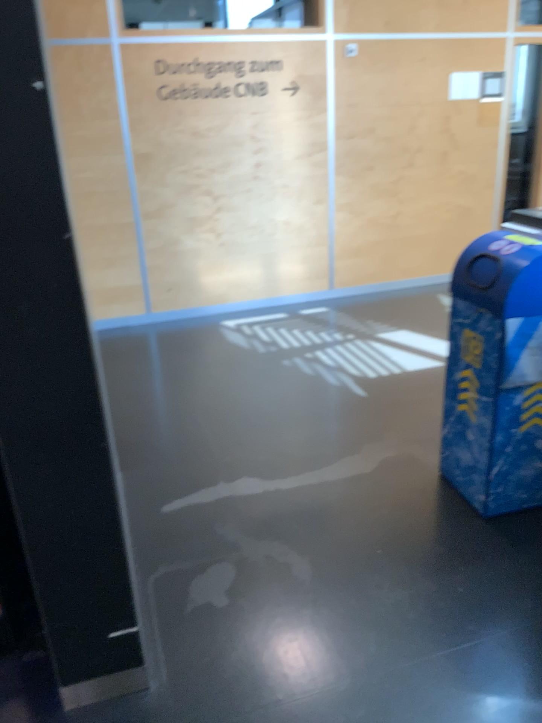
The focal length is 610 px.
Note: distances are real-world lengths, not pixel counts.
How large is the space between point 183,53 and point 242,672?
13.4ft

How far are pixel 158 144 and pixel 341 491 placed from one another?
3136 mm

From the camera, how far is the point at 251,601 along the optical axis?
2.10 meters

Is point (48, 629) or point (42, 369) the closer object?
point (42, 369)

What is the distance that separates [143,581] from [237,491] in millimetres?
645

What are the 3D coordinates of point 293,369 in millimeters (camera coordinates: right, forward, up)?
(154, 3941, -106)

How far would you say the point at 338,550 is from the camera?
2.32 m

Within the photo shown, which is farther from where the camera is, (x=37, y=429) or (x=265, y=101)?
(x=265, y=101)

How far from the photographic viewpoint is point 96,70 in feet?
14.2

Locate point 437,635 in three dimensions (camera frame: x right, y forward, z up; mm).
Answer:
(534, 1936, -896)

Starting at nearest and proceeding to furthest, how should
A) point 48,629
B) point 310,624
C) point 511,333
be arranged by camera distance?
point 48,629, point 310,624, point 511,333

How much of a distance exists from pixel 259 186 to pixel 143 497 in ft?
9.95

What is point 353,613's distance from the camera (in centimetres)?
203

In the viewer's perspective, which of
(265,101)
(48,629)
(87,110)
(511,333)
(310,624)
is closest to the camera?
(48,629)

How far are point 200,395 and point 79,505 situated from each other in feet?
6.93

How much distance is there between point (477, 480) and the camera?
244 centimetres

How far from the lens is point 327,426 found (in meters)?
3.24

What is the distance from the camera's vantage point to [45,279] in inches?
52.4

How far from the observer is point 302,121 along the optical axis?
16.0 feet

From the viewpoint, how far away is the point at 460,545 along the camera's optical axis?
2322 mm

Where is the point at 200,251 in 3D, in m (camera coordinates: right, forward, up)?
(-0.57, 4.98, 0.84)

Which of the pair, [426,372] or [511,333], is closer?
[511,333]

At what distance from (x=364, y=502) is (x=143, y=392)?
5.55 ft
